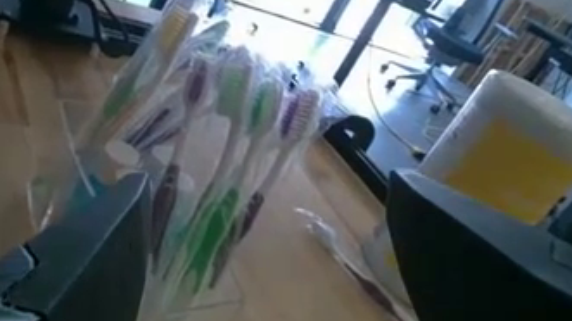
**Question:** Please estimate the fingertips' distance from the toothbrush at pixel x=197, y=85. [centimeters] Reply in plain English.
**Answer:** Something like 21.0 cm.

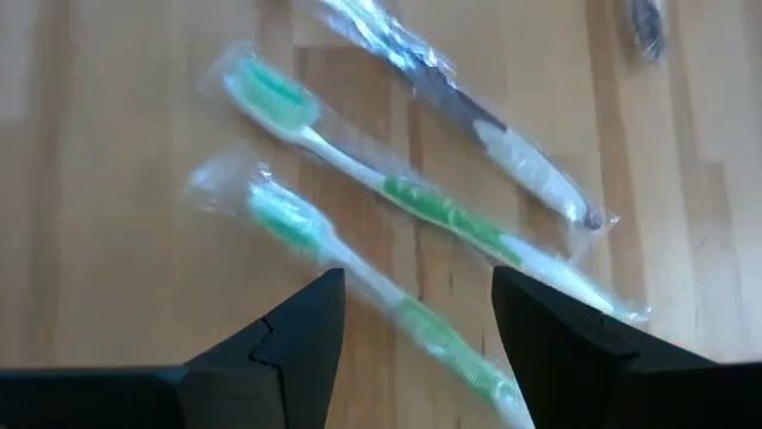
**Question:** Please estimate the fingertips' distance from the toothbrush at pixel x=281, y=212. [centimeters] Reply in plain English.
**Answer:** Something like 5.5 cm.

